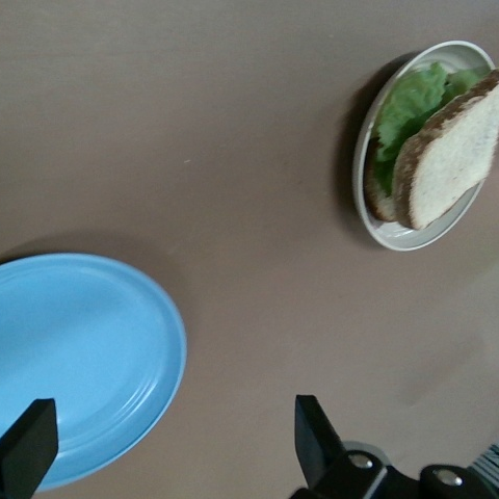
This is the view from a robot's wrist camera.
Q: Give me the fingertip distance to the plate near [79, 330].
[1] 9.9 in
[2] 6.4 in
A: [2]
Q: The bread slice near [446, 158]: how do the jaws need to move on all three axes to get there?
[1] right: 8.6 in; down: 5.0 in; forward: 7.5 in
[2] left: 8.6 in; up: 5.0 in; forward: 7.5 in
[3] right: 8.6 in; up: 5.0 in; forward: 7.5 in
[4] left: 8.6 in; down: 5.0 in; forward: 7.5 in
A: [3]
